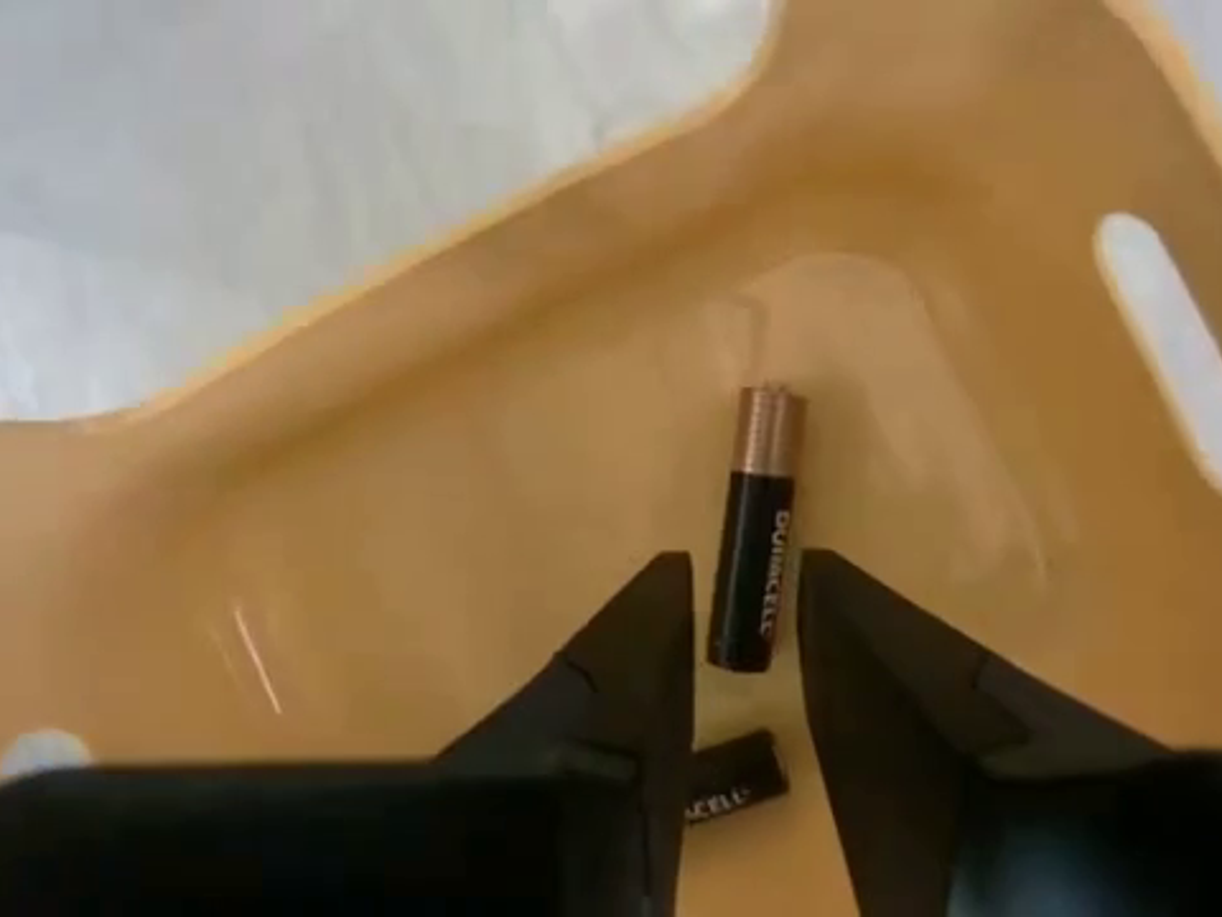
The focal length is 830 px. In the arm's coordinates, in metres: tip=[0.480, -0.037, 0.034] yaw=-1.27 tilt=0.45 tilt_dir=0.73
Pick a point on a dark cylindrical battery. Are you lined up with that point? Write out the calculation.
Dark cylindrical battery: at (752, 574)
Where the gripper would land: (755, 587)
Error right in the image: about -0.001 m
Error up in the image: about 0.001 m
Image right, in the arm's axes = (cos(yaw), sin(yaw)) = (cos(-1.27), sin(-1.27)) = (0.296, -0.955)
Image up, in the arm's axes = (-sin(yaw), cos(yaw)) = (0.955, 0.296)
Move = error right * image right + error up * image up = -0.001 * (0.296, -0.955) + 0.001 * (0.955, 0.296) = (0.001, 0.001) m
New position = tip + move = (0.480, -0.037) + (0.001, 0.001) = (0.481, -0.036) m
Length of the move = sqrt(0.001^2 + 0.001^2) = 0.001 m
Lined up (within 0.02 m)? 0.001 < 0.02, so yes
